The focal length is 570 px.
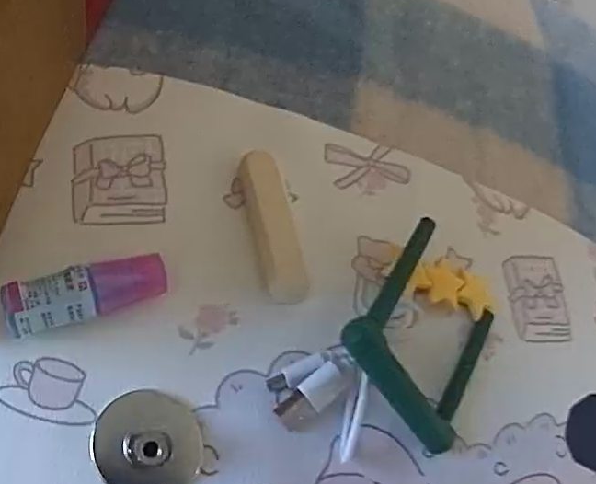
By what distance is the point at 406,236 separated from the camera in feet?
0.799

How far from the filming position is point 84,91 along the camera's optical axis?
231 mm

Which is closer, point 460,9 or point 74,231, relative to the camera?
point 74,231

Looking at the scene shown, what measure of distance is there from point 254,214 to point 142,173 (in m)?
0.048

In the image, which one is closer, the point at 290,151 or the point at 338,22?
the point at 290,151

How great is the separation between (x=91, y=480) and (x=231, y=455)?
49 mm

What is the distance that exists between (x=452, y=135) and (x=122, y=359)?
0.194 m

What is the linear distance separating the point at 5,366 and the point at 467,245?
0.199 meters

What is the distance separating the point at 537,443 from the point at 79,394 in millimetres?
191

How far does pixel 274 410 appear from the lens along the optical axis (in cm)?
18.8

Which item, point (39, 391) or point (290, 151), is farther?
point (290, 151)

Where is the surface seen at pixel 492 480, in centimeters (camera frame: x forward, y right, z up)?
(20.9, 8.4, -9.1)

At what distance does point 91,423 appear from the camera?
17.4 centimetres

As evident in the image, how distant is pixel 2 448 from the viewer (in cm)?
16.1

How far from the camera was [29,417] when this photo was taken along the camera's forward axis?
0.168 metres

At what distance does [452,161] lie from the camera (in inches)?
10.70

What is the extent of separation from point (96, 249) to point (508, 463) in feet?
0.614

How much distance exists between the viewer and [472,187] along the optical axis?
10.58 inches

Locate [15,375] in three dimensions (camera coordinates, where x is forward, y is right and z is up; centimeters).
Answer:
(17.3, -9.7, -4.4)

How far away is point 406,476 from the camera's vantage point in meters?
0.199

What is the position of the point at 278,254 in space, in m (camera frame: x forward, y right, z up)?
(0.213, -0.007, -0.005)

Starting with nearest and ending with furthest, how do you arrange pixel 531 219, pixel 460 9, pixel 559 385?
pixel 559 385
pixel 531 219
pixel 460 9

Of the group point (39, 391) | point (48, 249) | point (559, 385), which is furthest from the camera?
point (559, 385)
